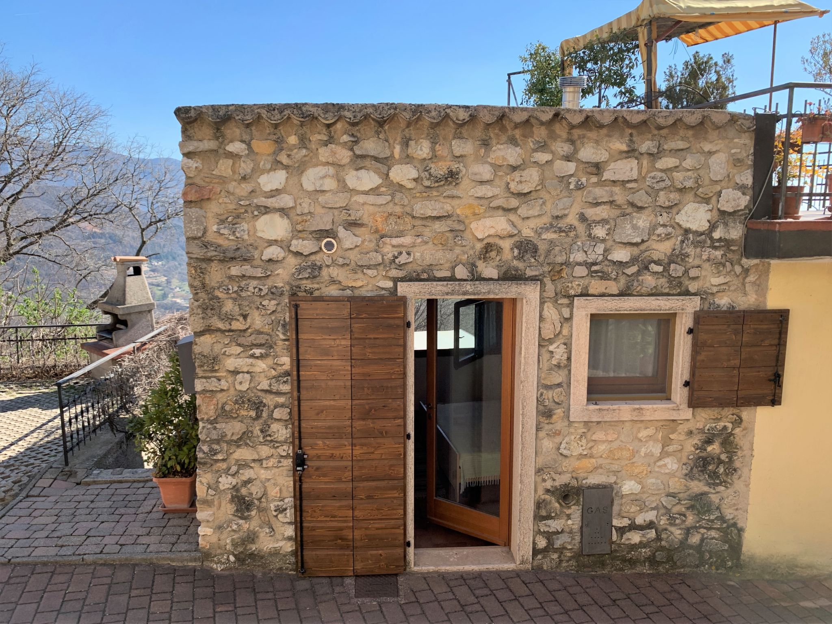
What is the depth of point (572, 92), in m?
4.641
